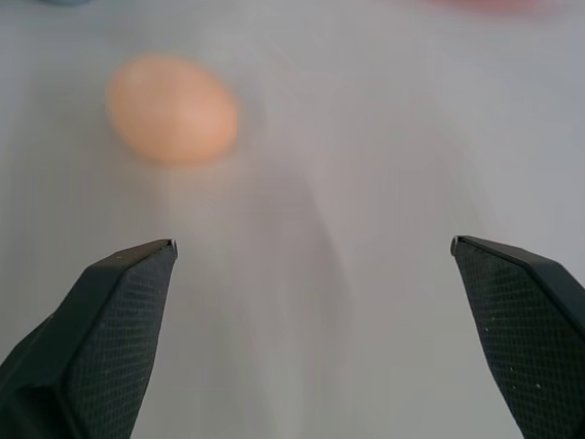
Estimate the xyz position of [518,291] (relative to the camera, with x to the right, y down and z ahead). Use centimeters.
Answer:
(4.2, 1.3, 7.4)

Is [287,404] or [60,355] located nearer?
[60,355]

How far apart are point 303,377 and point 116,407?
0.275 feet

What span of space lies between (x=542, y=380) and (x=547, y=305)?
0.51 inches

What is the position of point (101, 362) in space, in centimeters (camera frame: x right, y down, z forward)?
(-3.0, 2.3, 6.4)

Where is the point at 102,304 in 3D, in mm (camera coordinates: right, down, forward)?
(-31, 14, 66)

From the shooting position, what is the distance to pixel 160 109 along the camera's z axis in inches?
6.30

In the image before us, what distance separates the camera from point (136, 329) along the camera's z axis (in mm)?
77

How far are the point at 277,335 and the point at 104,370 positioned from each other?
0.290ft

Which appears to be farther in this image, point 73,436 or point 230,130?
point 230,130

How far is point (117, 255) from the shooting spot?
8.2 centimetres

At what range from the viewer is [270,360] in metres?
0.142

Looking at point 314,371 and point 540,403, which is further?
point 314,371

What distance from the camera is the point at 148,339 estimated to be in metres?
0.084

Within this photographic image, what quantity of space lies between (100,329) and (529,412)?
75mm

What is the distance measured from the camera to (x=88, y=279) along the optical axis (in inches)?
2.80

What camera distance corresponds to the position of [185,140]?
0.164 metres

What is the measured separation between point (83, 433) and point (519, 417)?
7.5cm

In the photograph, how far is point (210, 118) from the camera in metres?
0.166

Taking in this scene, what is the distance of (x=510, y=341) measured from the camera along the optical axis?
0.253 ft
